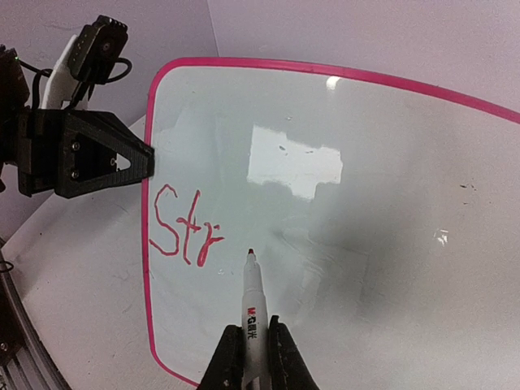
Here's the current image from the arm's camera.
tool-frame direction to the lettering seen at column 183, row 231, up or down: down
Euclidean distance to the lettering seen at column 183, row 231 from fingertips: 12 cm
